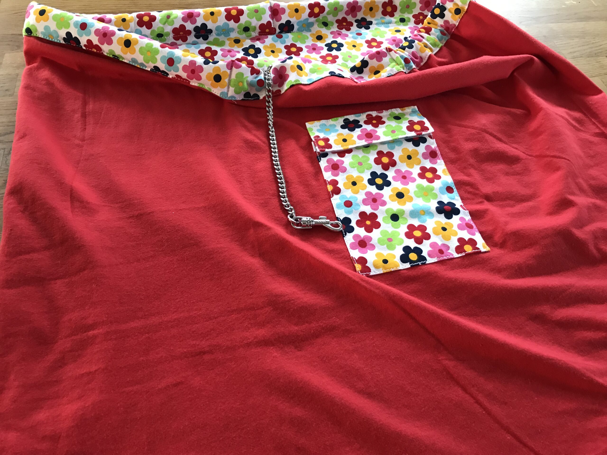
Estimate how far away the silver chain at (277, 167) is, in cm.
55.3
